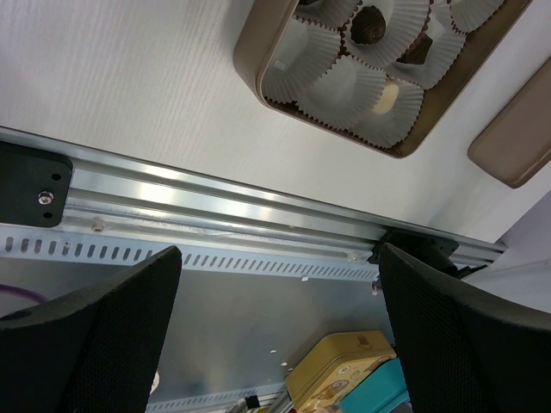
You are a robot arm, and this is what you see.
the brown box at [250, 52] depth from viewpoint (inches): 9.2
closer one (the spot at pixel [360, 275], the spot at pixel [173, 48]): spot at pixel [173, 48]
greater camera distance (the spot at pixel [309, 19], the spot at pixel [479, 280]): spot at pixel [479, 280]
real distance the spot at pixel [85, 71] to the spot at pixel [360, 275] (inches): 18.4
farther from viewpoint the spot at pixel [372, 309] vs the spot at pixel [198, 318]: spot at pixel [372, 309]
viewer distance to the spot at pixel [85, 71] (inches): 9.1
